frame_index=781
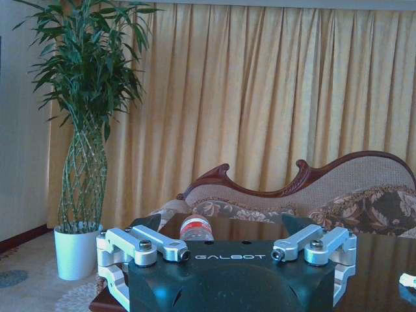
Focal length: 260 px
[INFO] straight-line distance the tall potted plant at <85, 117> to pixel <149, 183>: 0.93m
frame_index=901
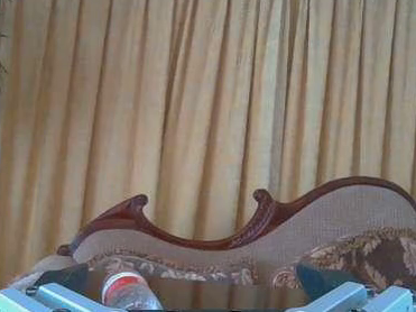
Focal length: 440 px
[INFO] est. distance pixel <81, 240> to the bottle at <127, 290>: 1.47m
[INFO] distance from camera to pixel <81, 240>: 1.90m
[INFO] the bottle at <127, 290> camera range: 0.52m
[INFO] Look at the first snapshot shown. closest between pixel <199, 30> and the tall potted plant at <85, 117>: the tall potted plant at <85, 117>
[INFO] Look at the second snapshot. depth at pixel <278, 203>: 2.10m
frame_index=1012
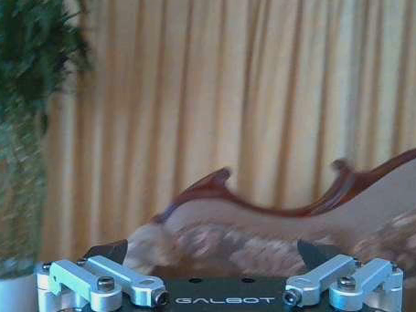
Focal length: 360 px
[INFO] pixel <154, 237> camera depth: 1.59m
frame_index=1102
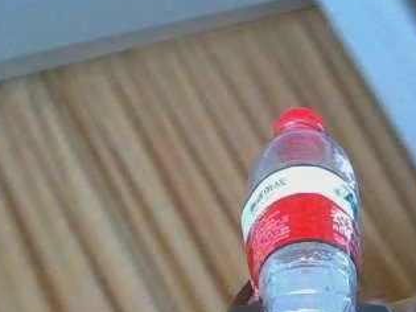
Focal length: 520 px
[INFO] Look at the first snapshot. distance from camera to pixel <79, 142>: 1.84m
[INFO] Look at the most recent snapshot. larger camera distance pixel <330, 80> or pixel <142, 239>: pixel <330, 80>
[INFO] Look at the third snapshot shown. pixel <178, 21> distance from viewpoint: 2.30m
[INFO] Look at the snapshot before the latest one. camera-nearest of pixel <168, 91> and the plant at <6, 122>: the plant at <6, 122>
